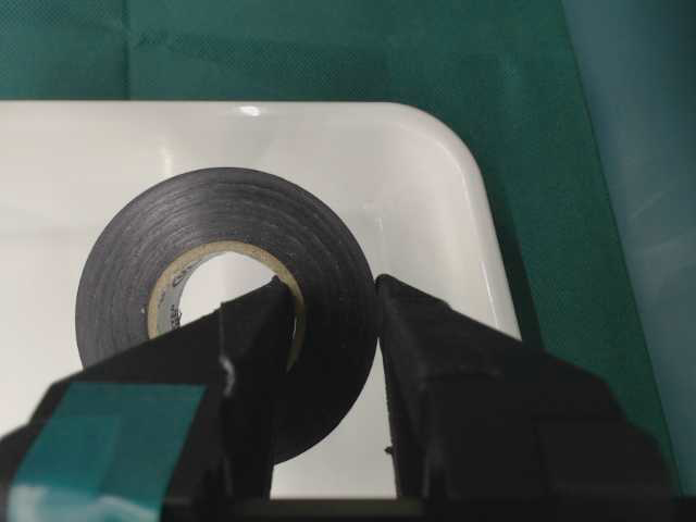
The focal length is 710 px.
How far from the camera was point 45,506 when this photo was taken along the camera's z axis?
0.077 meters

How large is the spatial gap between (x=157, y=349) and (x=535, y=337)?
0.210 metres

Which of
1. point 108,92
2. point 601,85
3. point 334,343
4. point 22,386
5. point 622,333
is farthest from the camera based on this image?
point 601,85

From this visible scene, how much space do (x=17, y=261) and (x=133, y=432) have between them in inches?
6.88

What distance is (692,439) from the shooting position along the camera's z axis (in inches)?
11.08

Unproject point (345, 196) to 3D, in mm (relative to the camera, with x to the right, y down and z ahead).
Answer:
(1, -28, 268)

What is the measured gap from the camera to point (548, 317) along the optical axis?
0.940ft

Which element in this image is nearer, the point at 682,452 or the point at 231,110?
the point at 231,110

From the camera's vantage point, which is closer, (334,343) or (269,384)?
(269,384)

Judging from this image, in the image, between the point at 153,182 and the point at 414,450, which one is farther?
the point at 153,182

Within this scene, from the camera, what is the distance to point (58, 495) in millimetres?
77

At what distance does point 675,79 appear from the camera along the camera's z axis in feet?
1.036

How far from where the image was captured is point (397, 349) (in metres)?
0.117

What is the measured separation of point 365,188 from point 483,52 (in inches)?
4.08

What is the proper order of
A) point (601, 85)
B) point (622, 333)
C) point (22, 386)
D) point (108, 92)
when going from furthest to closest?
point (601, 85) > point (622, 333) > point (108, 92) > point (22, 386)

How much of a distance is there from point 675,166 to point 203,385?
281 millimetres

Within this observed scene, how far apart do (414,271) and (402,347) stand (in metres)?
0.154

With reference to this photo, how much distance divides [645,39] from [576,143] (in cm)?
5.7

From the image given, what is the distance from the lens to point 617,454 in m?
0.079

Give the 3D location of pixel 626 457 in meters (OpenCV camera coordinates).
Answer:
(0.032, 0.021, 0.080)

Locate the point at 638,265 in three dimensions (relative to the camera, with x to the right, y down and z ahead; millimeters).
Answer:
(128, -2, 306)

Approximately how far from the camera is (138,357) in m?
0.098

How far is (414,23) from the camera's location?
316mm
